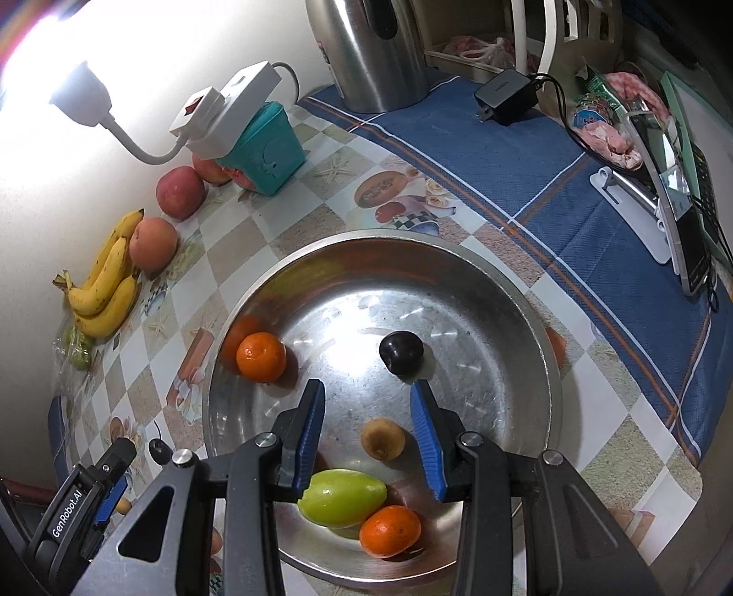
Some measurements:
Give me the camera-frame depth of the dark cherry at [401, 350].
approximately 0.164 metres
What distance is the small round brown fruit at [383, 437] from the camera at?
approximately 0.149 metres
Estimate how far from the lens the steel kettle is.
approximately 0.253 metres
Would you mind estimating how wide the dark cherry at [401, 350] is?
approximately 0.027 metres
